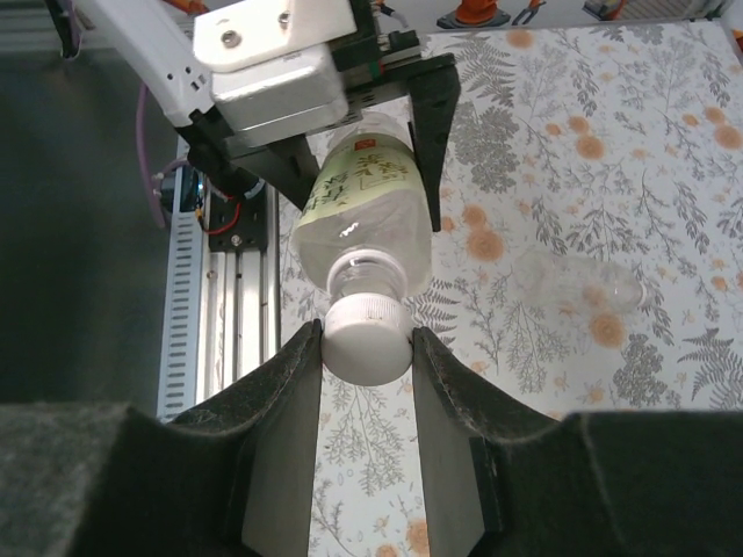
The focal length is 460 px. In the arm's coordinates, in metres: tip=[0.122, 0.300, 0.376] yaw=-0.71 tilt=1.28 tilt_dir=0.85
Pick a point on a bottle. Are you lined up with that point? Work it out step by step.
Bottle: at (360, 192)
Going straight down, the gripper lands at: (368, 335)
Offset right in the picture ~ -0.003 m
Offset up in the picture ~ 0.068 m
Picture right, in the arm's axes = (cos(yaw), sin(yaw)) = (cos(-0.71), sin(-0.71)) = (0.758, -0.652)
Picture up, in the arm's axes = (-sin(yaw), cos(yaw)) = (0.652, 0.758)
Move = offset right * picture right + offset up * picture up = -0.003 * (0.758, -0.652) + 0.068 * (0.652, 0.758) = (0.042, 0.054) m
Goal = tip + move = (0.122, 0.300) + (0.042, 0.054) = (0.164, 0.354) m
Distance to move = sqrt(0.042**2 + 0.054**2) = 0.068 m
Lined up (within 0.02 m)? 0.068 >= 0.02, so no
